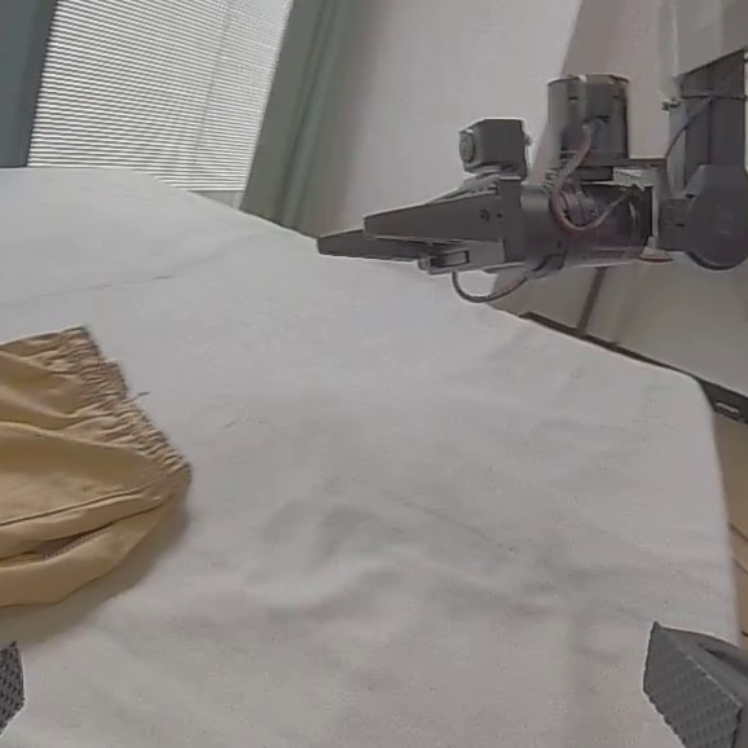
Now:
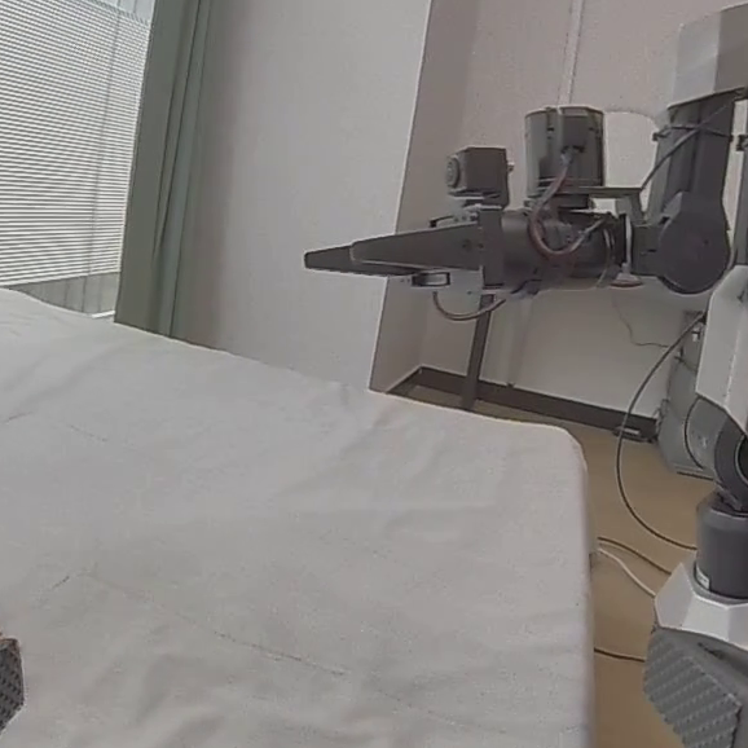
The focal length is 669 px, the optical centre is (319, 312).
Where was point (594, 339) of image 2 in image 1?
[706, 313]
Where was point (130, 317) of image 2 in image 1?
[266, 218]
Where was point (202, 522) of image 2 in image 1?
[361, 395]
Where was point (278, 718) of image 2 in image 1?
[456, 581]
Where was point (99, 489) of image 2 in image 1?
[256, 351]
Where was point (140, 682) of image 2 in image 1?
[316, 527]
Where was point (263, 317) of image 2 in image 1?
hidden
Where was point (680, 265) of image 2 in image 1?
moved
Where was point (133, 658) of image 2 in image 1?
[307, 504]
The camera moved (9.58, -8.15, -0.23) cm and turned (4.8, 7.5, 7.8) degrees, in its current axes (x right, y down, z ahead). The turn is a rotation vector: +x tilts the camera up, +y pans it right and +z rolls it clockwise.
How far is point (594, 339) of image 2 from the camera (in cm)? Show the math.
Same point in image 1: (706, 313)
Lens distortion: too large to triangulate
Depth by eye ≈ 267.9 cm
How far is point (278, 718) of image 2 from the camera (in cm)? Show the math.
Same point in image 1: (456, 581)
Lens distortion: too large to triangulate
Depth by eye ≈ 44.5 cm
